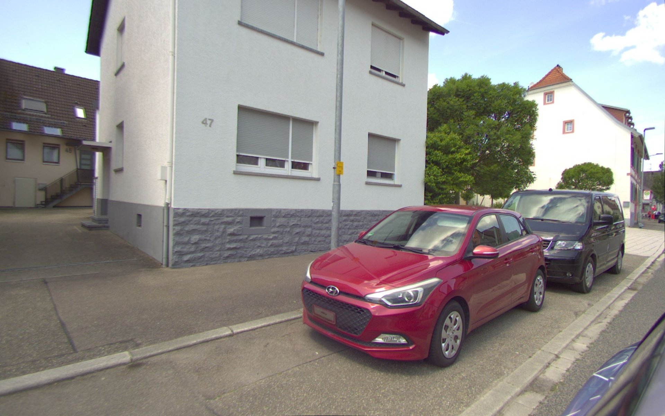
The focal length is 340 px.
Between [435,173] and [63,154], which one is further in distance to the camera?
[63,154]

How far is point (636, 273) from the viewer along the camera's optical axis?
26.6 feet

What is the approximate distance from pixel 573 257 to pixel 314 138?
19.4 ft

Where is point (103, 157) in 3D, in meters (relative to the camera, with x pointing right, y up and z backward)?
(-8.06, 1.61, -12.34)

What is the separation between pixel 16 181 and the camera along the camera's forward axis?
846 inches

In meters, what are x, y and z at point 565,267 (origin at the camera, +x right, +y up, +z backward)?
(4.11, -1.06, -5.96)

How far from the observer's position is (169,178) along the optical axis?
6.52 metres

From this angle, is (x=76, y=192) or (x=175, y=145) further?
(x=76, y=192)

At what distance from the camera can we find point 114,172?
1076 cm

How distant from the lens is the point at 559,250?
19.6 ft

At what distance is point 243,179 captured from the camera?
7368 mm

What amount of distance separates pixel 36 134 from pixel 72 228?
47.4 feet

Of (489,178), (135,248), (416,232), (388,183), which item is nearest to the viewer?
(416,232)

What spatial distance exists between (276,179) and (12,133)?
2298 cm

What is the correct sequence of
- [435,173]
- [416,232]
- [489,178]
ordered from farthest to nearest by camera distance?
[489,178] > [435,173] > [416,232]

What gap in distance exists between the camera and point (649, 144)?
33.6 m

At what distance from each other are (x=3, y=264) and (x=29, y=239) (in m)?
3.59

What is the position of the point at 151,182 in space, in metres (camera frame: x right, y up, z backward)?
(-3.95, 0.46, -7.67)

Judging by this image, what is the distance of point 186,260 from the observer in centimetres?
659

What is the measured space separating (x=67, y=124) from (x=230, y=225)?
2281 cm

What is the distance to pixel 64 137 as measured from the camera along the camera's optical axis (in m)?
21.9

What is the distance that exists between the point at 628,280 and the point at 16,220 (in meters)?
19.8

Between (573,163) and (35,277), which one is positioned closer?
(35,277)
